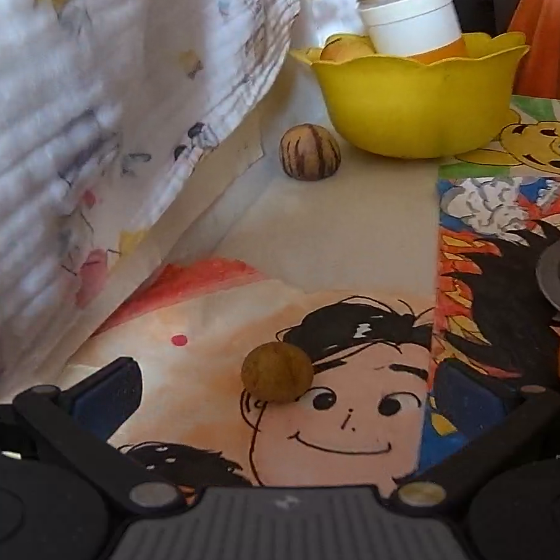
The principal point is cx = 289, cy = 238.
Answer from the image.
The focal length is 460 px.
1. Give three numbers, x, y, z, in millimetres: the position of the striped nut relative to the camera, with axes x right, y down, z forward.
[18, -82, 368]
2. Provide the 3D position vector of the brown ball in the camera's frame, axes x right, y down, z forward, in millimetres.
[-4, 48, 180]
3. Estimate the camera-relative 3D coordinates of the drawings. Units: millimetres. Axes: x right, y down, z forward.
[34, 40, 220]
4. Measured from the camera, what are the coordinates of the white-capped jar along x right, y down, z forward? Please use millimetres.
[98, -184, 320]
